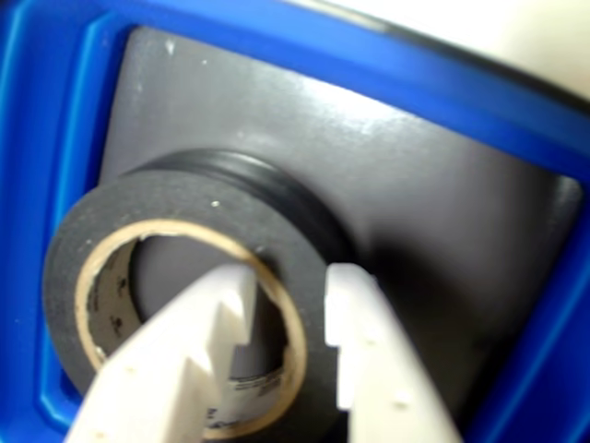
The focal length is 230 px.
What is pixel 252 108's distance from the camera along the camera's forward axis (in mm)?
123

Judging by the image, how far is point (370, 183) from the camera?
123mm

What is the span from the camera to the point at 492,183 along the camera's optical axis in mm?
116

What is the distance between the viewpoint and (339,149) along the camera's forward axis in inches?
4.80

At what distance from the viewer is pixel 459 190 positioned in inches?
4.67

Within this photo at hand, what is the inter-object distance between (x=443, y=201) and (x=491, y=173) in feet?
0.084

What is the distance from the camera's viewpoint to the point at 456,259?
0.126m

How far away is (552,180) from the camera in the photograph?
0.366 feet

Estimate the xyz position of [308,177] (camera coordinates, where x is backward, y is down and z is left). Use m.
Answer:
(-0.127, -0.024, -0.011)

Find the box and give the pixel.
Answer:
(304,50)

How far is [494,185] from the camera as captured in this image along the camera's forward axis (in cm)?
11.6

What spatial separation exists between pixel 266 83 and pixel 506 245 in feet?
0.508

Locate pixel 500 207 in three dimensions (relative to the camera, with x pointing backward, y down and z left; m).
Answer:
(-0.118, -0.007, -0.110)

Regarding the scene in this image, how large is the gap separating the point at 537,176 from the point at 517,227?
0.027 meters

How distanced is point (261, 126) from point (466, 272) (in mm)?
140

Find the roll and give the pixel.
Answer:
(184, 277)
